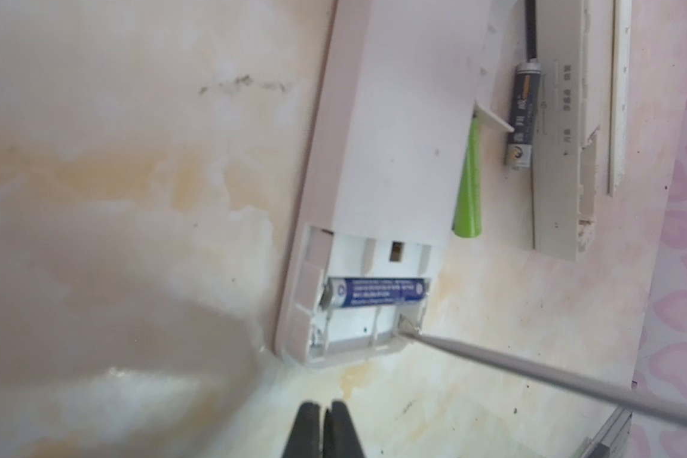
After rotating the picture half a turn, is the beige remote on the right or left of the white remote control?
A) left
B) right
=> A
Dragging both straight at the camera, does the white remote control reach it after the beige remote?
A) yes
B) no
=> B
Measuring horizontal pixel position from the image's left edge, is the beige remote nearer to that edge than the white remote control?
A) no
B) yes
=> A
